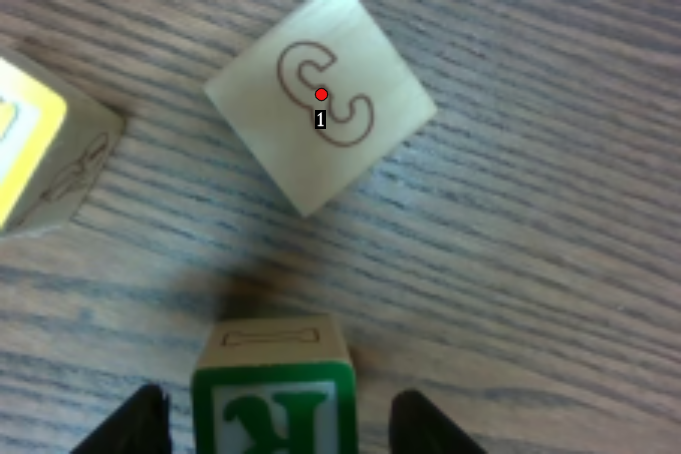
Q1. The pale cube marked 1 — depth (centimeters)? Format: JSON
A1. {"value_cm": 8.6}

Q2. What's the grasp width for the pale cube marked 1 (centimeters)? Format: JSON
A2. {"value_cm": 3.0}

